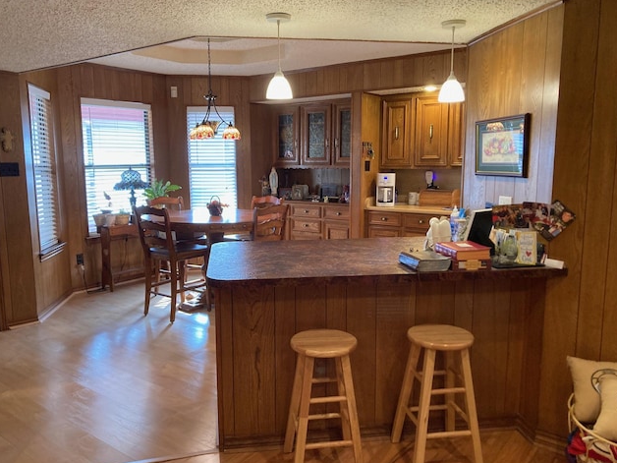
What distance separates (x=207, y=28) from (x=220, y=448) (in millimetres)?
2228

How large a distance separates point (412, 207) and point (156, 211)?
8.67 feet

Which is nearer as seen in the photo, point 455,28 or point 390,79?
point 455,28

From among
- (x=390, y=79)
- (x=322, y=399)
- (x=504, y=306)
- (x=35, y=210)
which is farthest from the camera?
(x=390, y=79)

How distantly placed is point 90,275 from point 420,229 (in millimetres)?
3498

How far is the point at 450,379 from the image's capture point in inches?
92.6

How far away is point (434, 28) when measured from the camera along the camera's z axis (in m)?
2.73

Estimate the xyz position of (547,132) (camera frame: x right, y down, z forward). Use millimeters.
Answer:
(1104, -458, 2251)

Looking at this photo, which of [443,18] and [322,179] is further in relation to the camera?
[322,179]

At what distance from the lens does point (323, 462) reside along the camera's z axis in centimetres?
228

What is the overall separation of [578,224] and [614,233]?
0.15 m

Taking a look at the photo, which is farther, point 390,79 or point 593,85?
point 390,79

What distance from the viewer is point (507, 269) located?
225cm

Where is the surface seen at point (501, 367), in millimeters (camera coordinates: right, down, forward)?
(993, 698, 2509)

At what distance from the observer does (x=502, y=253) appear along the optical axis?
7.70 ft

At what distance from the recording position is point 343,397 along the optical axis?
2.10 meters

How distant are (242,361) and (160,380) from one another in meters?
1.03

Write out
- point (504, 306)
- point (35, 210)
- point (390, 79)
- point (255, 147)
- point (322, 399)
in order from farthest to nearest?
point (255, 147) → point (390, 79) → point (35, 210) → point (504, 306) → point (322, 399)

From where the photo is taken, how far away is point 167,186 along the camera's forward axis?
538 centimetres

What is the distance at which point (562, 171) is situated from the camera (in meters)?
2.21

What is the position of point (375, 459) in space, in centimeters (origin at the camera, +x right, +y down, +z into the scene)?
(32, 107, 229)

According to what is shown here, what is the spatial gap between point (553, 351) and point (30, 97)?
4399mm

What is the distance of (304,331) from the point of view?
2246mm
